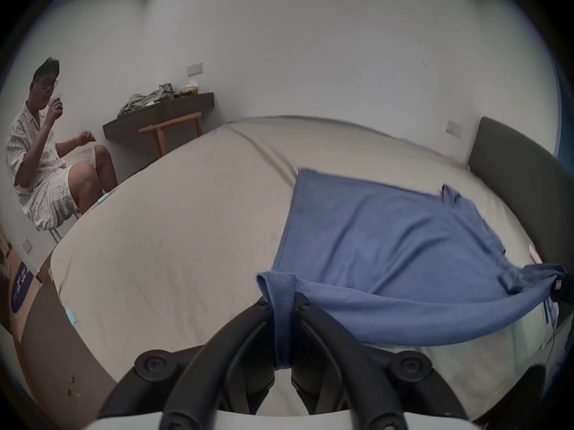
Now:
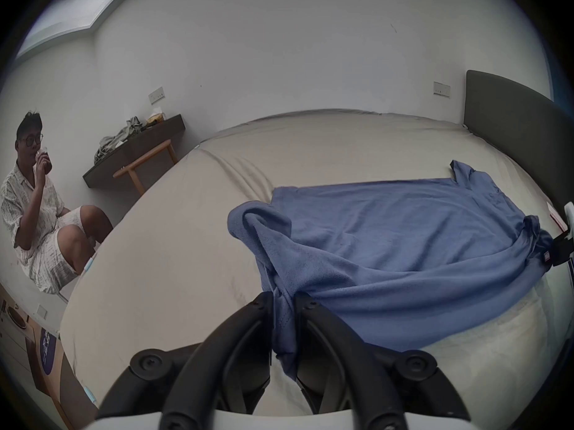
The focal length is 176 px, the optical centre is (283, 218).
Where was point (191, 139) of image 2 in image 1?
[218, 118]
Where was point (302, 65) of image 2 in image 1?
[336, 78]
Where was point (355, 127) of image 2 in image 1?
[369, 143]
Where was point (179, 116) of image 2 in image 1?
[212, 94]
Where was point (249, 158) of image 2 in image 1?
[277, 144]
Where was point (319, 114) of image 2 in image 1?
[340, 124]
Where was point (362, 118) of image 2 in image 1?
[376, 137]
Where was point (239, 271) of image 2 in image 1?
[270, 214]
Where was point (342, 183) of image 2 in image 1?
[353, 178]
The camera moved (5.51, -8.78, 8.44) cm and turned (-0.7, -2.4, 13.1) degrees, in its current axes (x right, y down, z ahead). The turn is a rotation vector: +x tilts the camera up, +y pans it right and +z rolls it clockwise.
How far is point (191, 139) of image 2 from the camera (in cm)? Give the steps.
In image 1: (218, 118)
Lens distortion: too large to triangulate
Depth ≈ 124.9 cm
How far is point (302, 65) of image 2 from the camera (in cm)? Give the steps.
In image 1: (336, 78)
Lens distortion: too large to triangulate
Depth ≈ 82.7 cm
